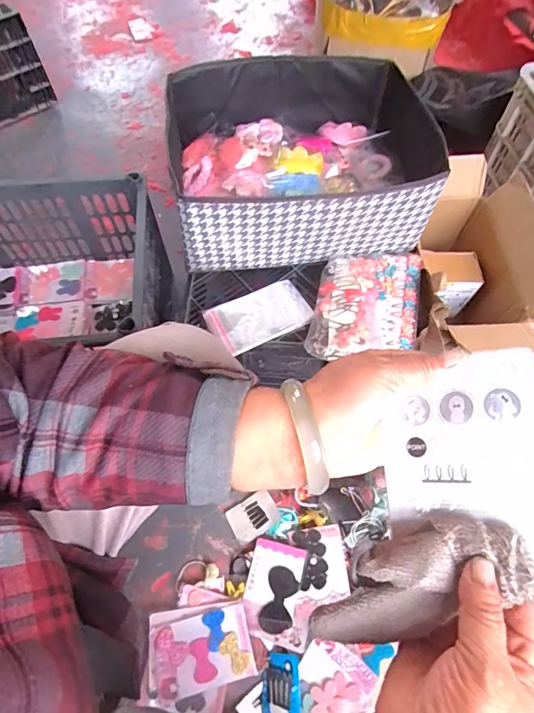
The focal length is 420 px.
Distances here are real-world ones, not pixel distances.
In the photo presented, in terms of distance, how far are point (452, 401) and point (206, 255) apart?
51.6 cm

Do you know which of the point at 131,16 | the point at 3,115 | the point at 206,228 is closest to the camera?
the point at 206,228

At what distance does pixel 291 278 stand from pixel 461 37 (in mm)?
1189

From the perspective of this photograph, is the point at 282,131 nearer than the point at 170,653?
No

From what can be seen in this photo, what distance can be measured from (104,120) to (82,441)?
1.32 m

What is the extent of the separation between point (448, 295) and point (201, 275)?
0.49 meters

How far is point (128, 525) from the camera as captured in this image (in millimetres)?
381

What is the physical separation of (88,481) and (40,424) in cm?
4.7

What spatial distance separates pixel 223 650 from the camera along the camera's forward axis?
64.4 cm

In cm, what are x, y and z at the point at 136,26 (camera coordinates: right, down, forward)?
(-43.9, -111.0, 142.4)

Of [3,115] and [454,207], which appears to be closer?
[454,207]

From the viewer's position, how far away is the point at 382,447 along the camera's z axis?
0.29 meters

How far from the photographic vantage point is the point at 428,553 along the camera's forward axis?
0.25 meters

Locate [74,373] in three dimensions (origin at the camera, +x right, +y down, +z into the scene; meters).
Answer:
(-0.128, 0.011, 0.282)

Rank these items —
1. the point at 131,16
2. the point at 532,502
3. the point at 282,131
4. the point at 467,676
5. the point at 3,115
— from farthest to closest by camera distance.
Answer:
the point at 131,16 → the point at 3,115 → the point at 282,131 → the point at 532,502 → the point at 467,676

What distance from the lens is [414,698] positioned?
231mm

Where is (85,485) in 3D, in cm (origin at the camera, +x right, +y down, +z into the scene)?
(-11.8, 8.4, 27.5)

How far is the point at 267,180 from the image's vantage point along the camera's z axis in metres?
0.73

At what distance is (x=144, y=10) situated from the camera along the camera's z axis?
1.46 meters

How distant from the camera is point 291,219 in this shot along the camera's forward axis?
24.53 inches

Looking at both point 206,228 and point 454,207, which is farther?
point 454,207

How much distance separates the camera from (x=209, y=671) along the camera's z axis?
0.63 m

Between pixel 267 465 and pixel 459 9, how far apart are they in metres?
1.64
